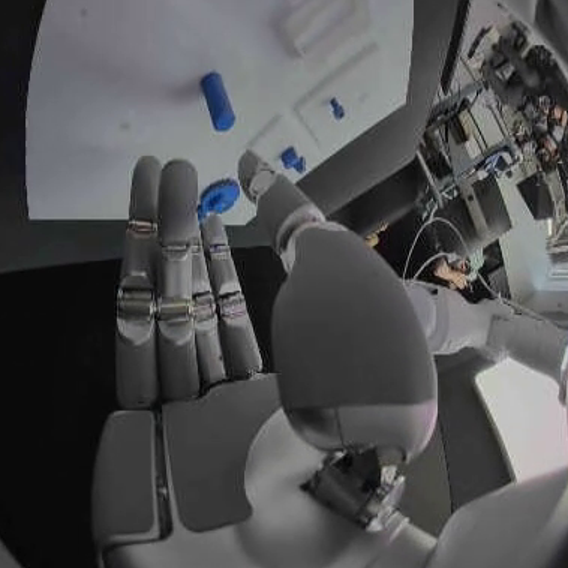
sensor-to-point at [361, 135] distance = 32.1 cm
lens-to-point at [143, 117] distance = 11.4 cm
measured distance the point at [361, 135] to the point at [213, 173] = 27.5 cm
front-most of the point at [213, 173], the point at [251, 212] = the point at [213, 173]
the point at [219, 44] distance from lens = 9.9 cm
camera depth of the point at [174, 117] = 13.3 cm
the point at [327, 170] distance from lens = 40.7 cm
